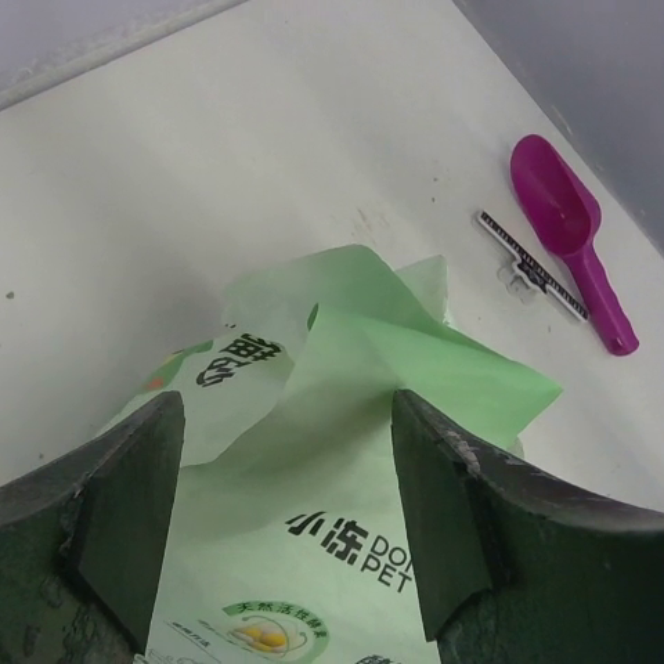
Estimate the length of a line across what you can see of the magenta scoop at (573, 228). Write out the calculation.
Real span: about 21.0 cm
Opposite edges: (521, 141), (632, 326)
Apparent span = sqrt((632 - 521)^2 + (326 - 141)^2) = 216 px
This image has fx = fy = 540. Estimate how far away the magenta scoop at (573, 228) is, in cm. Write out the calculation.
Distance from the camera = focal length * real span / apparent span = 540 * 21.0 / 216 = 52.5 cm
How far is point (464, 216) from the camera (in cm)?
52.1
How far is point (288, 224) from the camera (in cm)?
46.1
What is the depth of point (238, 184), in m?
0.46
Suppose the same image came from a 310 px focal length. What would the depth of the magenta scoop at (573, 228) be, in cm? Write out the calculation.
Distance from the camera = focal length * real span / apparent span = 310 * 21.0 / 216 = 30.1 cm
